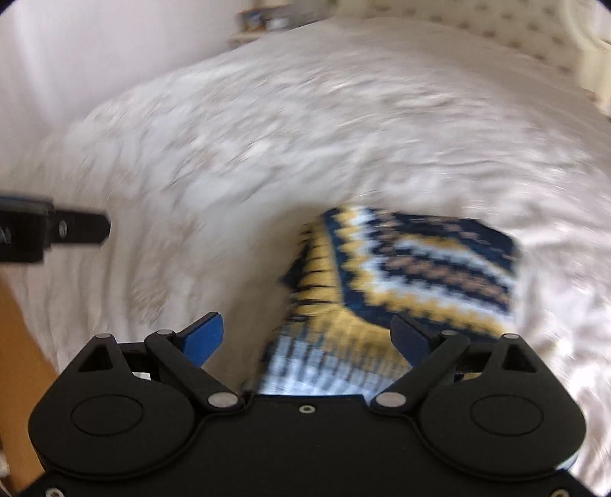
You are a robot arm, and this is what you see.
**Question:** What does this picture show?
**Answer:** It shows a navy, yellow and white knit garment lying on a rumpled white bedspread, seen from above a black gripper, with a tufted headboard in the background.

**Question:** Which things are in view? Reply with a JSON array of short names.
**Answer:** ["patterned knit garment", "bed with white bedding", "tufted headboard", "black gripper with blue pads", "black object at the left edge"]

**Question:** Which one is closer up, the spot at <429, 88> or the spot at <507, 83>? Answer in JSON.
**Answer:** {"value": "spot at <429, 88>"}

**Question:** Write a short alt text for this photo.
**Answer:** A black gripper with blue pads reaches toward a patterned knit garment on a white bed.

